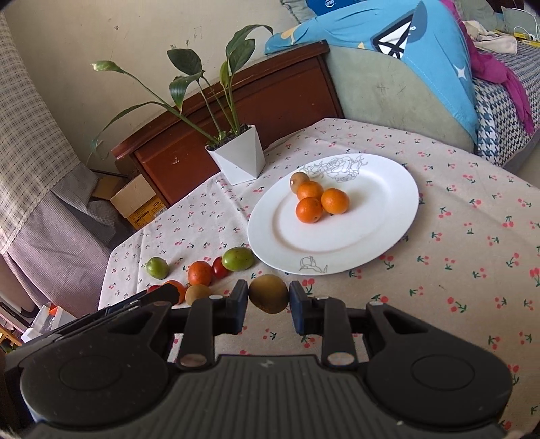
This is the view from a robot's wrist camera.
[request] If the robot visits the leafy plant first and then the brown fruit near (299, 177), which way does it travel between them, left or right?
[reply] right
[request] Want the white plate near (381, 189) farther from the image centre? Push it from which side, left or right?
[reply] left
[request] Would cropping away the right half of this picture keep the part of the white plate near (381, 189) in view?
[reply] no
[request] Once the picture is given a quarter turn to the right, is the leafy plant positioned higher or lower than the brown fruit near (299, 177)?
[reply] higher
